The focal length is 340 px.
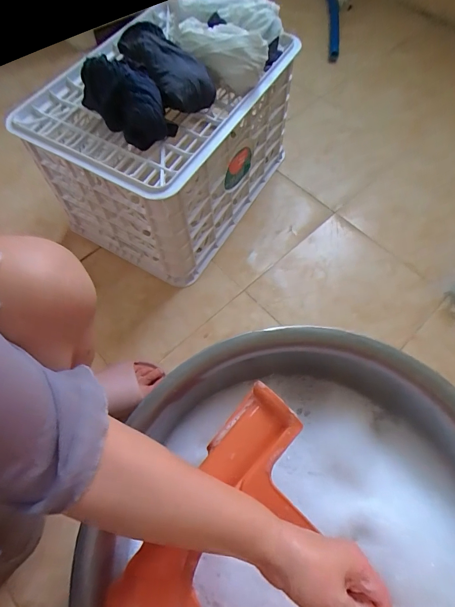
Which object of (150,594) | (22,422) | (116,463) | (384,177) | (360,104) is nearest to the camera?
(22,422)

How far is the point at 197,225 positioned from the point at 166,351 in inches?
9.60

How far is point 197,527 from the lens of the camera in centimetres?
26.7

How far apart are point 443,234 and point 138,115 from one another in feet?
2.349

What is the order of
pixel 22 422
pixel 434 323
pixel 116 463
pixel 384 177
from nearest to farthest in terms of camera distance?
pixel 22 422, pixel 116 463, pixel 434 323, pixel 384 177

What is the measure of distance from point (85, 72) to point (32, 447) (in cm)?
54.1

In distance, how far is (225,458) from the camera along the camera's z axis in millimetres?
330

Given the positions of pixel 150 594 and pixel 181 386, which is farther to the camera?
pixel 181 386

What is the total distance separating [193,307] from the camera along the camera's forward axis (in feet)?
2.148

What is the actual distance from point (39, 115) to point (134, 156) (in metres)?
0.200

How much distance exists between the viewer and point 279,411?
32.6 centimetres

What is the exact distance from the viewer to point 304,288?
2.318 ft

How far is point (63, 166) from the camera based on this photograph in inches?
22.09

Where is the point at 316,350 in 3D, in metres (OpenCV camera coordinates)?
(0.134, 0.071, 0.505)

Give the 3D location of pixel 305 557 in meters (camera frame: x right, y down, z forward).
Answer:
(0.062, 0.202, 0.267)

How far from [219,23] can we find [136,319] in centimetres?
49.3

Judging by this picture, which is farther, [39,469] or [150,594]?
[150,594]

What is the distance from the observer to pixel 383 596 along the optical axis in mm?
275

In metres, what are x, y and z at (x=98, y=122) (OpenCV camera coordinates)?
(-0.216, -0.303, 0.562)

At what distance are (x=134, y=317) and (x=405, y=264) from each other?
583 millimetres

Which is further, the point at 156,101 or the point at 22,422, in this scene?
the point at 156,101

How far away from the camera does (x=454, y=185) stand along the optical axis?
0.832m

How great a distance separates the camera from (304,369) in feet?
1.823
